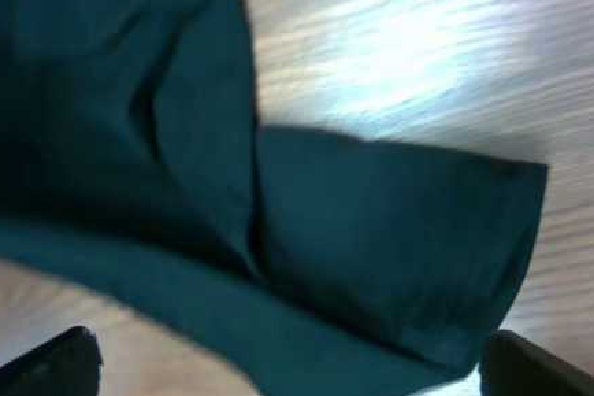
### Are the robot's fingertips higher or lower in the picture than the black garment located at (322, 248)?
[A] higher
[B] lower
[B]

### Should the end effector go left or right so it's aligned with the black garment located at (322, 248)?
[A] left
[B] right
[B]

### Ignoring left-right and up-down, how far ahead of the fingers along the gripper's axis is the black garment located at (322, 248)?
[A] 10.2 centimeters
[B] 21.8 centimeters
[B]

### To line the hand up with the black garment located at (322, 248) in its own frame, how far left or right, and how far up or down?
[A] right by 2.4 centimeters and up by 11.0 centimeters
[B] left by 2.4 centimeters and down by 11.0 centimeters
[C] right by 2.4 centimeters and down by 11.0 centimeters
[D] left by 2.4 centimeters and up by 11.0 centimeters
[C]

